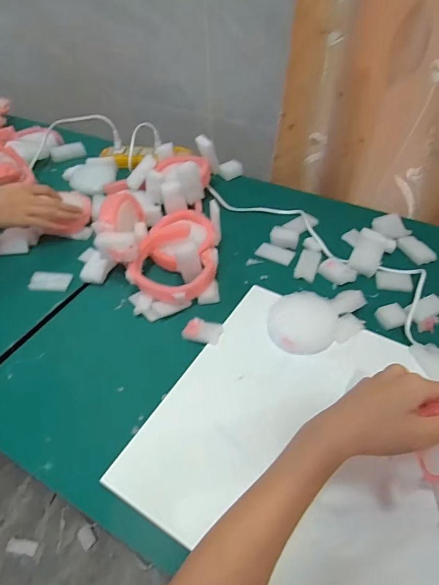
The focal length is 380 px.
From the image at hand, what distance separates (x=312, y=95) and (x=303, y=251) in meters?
0.296

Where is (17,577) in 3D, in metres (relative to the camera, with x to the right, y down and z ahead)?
(-0.487, 0.688, 0.928)

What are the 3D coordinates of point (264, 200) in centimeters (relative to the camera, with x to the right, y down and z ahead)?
(7.9, -16.1, 67.5)

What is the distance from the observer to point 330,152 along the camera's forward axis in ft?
2.382

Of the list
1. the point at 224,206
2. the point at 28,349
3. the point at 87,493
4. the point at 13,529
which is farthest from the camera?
the point at 13,529

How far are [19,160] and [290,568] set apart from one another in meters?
0.750

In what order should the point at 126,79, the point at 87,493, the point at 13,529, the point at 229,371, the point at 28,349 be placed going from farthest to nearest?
1. the point at 13,529
2. the point at 126,79
3. the point at 28,349
4. the point at 229,371
5. the point at 87,493

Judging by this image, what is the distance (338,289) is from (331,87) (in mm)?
375

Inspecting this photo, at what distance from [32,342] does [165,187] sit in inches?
10.94

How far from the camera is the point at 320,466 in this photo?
28.5cm

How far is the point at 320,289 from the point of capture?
0.529m

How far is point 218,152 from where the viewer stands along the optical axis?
2.866 ft

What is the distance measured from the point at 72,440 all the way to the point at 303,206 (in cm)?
49.4

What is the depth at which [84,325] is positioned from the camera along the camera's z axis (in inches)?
19.49

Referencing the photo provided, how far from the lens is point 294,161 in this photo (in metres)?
0.732

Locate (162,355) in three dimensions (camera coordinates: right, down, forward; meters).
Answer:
(-0.068, 0.075, 0.460)

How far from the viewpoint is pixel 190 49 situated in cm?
78.0

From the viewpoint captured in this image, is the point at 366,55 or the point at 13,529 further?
the point at 13,529

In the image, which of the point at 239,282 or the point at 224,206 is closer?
the point at 239,282

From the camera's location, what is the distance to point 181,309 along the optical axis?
50.9 centimetres

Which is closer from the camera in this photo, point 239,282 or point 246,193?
point 239,282

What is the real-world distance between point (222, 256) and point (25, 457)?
35.8 cm

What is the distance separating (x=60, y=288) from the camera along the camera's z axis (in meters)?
0.540
